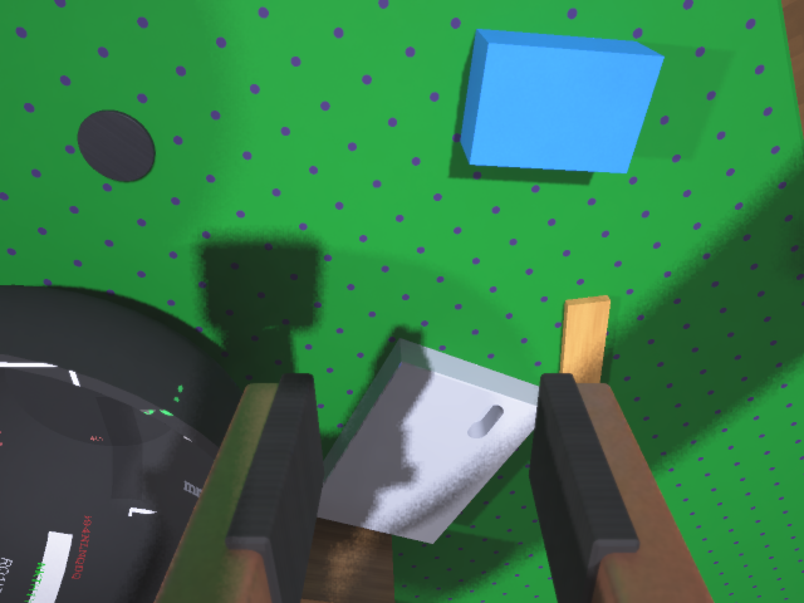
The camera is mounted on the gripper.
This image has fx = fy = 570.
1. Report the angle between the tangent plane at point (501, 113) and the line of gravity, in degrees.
roughly 90 degrees
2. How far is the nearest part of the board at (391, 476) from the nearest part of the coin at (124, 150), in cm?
roughly 10.1 cm
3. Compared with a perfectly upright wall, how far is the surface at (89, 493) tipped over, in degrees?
roughly 48 degrees
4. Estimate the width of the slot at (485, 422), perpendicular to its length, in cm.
roughly 0.8 cm
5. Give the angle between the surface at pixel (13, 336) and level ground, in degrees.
roughly 89 degrees
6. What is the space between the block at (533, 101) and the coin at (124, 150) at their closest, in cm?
roughly 8.9 cm
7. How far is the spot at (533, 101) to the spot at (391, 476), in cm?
roughly 16.0 cm
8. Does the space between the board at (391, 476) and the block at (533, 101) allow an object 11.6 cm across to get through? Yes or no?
no
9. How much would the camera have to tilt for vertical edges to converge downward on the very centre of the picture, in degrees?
roughly 36 degrees
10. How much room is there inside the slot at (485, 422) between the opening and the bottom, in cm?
roughly 0.9 cm
